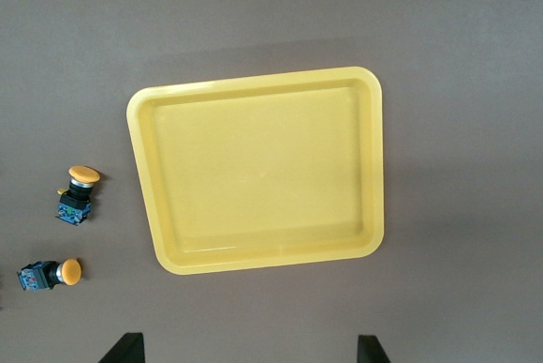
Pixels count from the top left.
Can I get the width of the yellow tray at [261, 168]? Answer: 13.1in
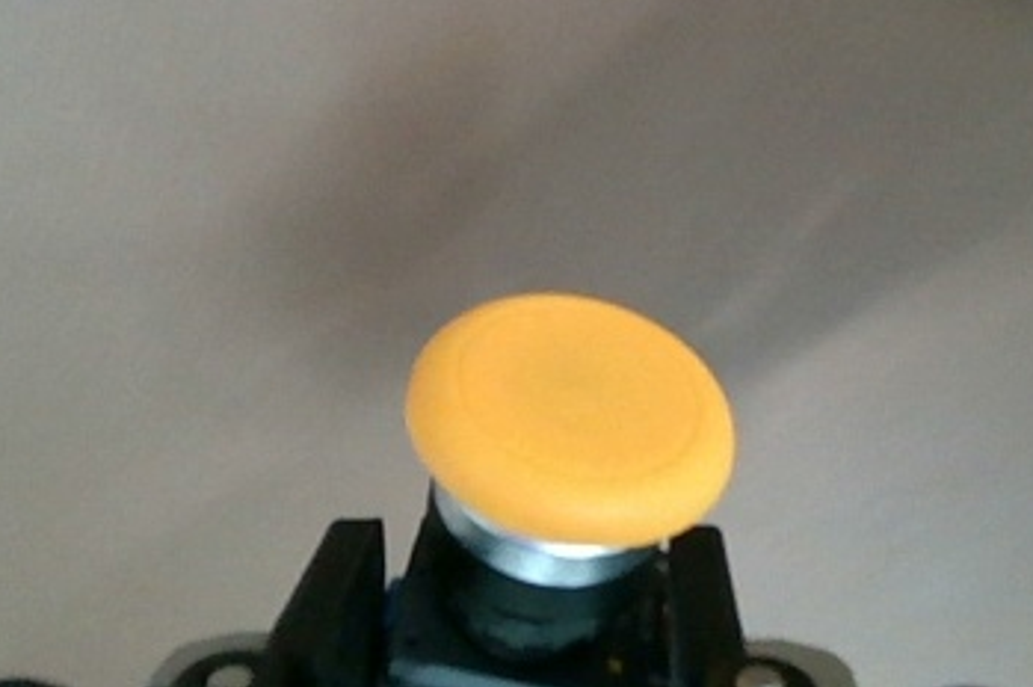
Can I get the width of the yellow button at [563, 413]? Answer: 1.5in
